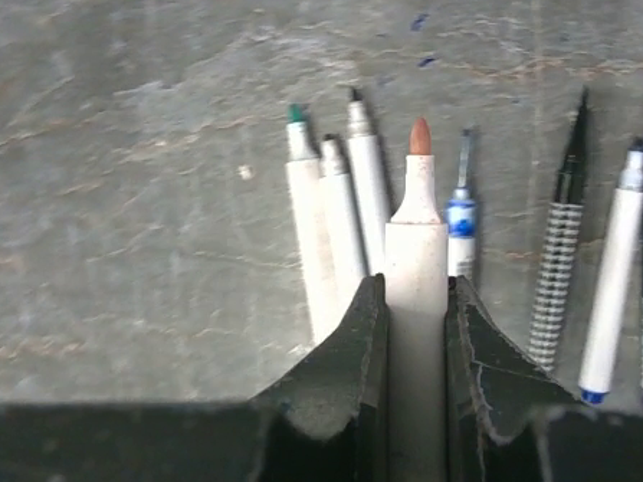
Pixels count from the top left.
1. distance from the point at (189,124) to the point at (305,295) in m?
~0.077 m
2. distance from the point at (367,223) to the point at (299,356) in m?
~0.060 m
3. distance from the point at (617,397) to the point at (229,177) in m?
~0.158 m
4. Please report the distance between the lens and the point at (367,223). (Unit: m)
~0.215 m
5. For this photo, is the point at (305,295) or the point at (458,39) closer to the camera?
the point at (458,39)
